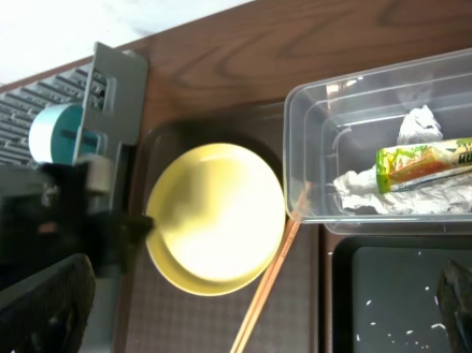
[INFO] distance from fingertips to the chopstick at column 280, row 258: 32 cm
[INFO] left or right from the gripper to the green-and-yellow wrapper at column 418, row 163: right
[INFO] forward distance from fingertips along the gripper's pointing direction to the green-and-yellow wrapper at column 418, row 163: 23 cm
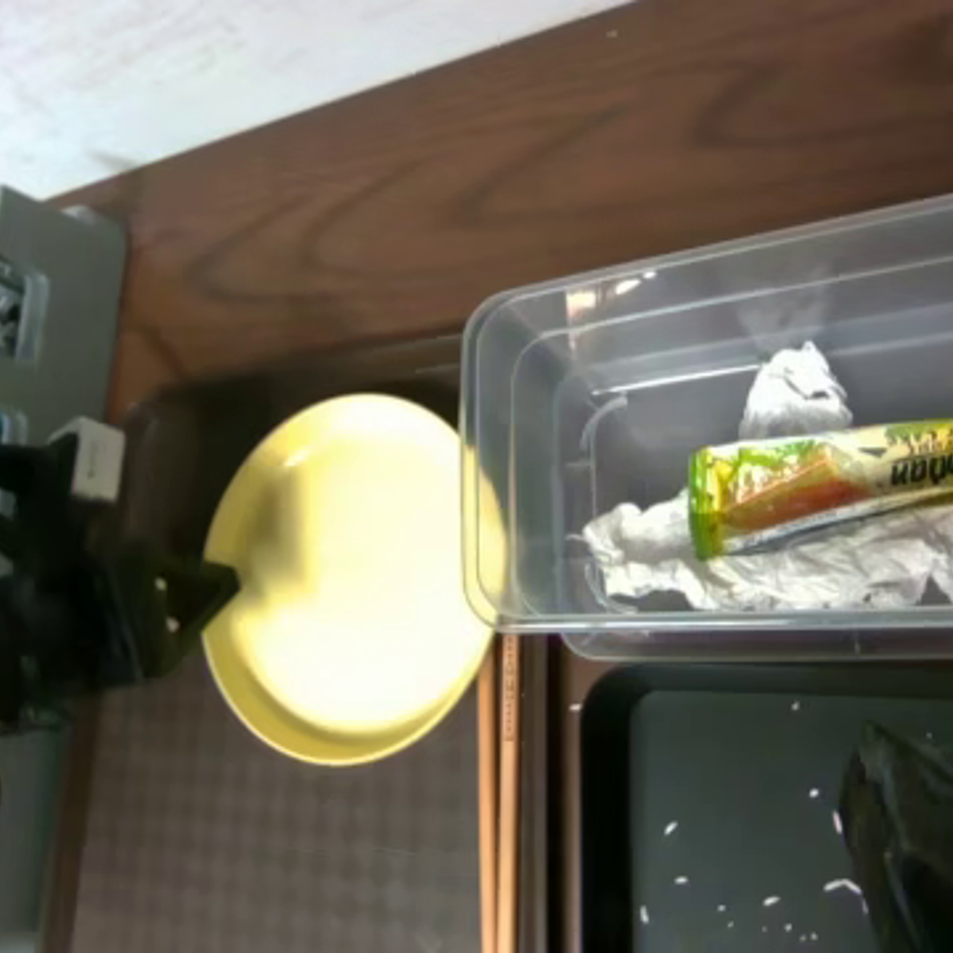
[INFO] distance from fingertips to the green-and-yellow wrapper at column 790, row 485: 28 cm
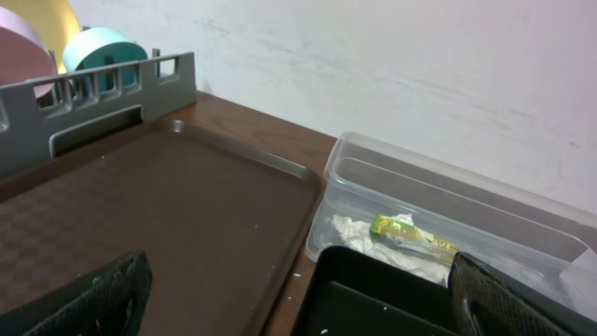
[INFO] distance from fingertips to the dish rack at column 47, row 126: 39 cm
